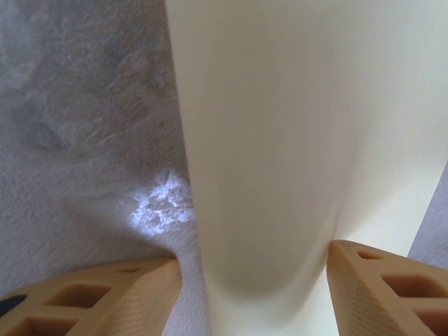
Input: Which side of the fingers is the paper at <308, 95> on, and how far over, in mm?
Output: 14 millimetres right, approximately.
